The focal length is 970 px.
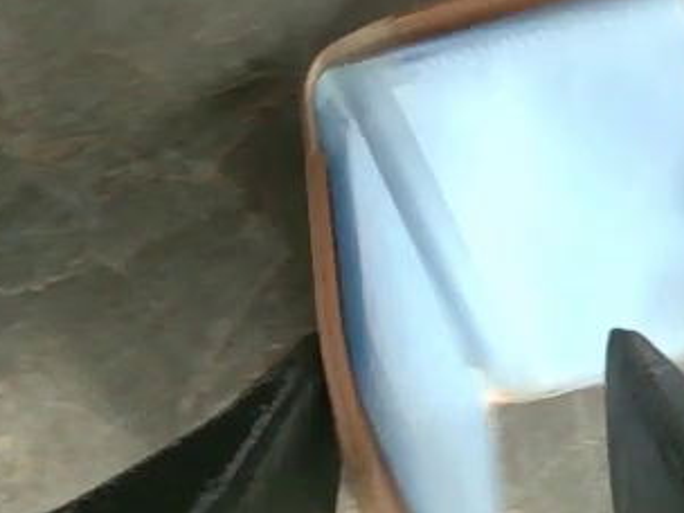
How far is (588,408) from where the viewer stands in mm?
268

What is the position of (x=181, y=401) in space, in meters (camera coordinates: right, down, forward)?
(-0.028, 0.026, 0.183)

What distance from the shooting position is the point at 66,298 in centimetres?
16.5

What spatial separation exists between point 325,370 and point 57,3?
71 mm

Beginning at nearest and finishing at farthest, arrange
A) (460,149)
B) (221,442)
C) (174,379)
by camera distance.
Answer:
(221,442), (460,149), (174,379)

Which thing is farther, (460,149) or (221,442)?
(460,149)

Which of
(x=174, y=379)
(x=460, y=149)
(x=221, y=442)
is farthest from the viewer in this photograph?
(x=174, y=379)

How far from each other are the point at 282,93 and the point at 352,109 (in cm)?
3.0

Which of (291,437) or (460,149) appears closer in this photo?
(291,437)

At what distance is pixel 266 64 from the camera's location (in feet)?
0.587

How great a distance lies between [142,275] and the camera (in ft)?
0.567

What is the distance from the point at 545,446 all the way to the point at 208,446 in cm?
17.5

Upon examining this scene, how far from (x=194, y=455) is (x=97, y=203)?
0.247 ft

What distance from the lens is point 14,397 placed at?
16.4cm

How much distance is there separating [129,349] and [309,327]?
38 millimetres

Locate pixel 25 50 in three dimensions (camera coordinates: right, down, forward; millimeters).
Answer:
(-46, -31, 152)

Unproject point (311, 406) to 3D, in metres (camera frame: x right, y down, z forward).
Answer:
(-0.003, 0.018, 0.121)

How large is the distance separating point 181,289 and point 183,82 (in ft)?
0.119

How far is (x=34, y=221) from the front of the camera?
15.9 centimetres

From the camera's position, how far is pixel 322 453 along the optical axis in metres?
0.129

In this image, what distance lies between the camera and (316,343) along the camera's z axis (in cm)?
14.2

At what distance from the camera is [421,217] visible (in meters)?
0.163

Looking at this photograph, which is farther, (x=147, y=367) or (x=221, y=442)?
(x=147, y=367)
